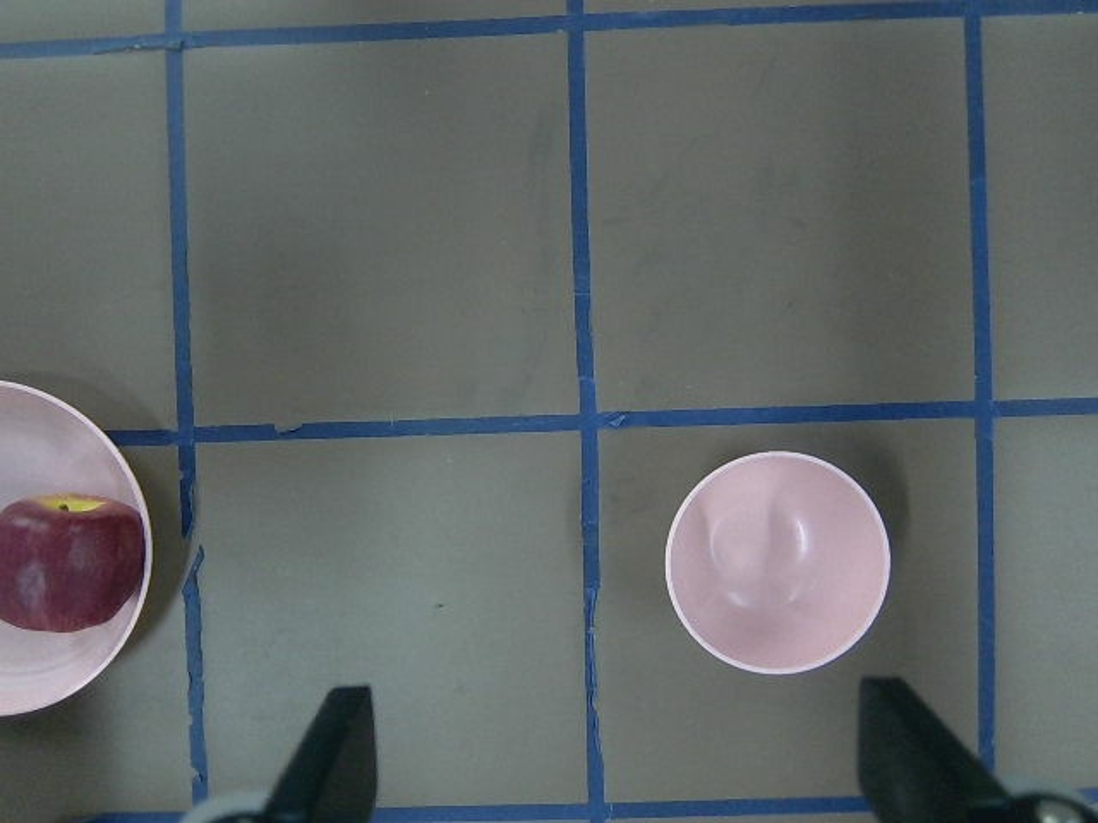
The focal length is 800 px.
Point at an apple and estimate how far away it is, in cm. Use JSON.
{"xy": [71, 547], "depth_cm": 41.0}
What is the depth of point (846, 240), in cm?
46.7
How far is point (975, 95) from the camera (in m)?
0.463
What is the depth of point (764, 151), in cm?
46.7
